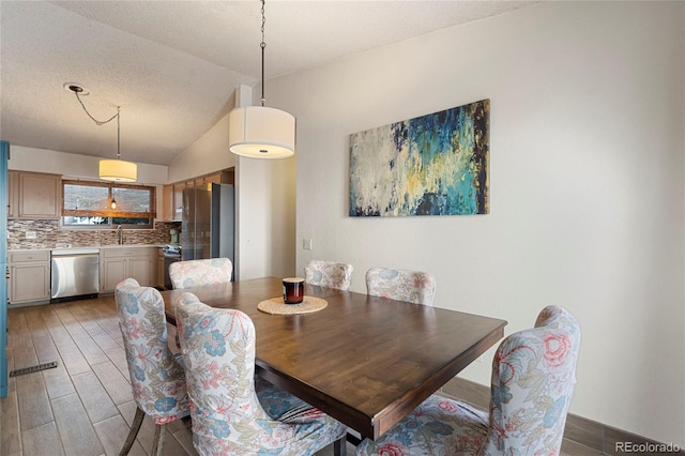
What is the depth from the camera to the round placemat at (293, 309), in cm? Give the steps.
Edges: (257, 307), (328, 304)
Physical size across the line of sight ≈ 38.7 cm
Size in pixels = sqrt((328 - 257)^2 + (307 - 304)^2) = 71 px
Focal length ≈ 310 px
Distance from the camera = focal length * physical size / size in pixels = 310 * 38.7 / 71 = 169.0 cm
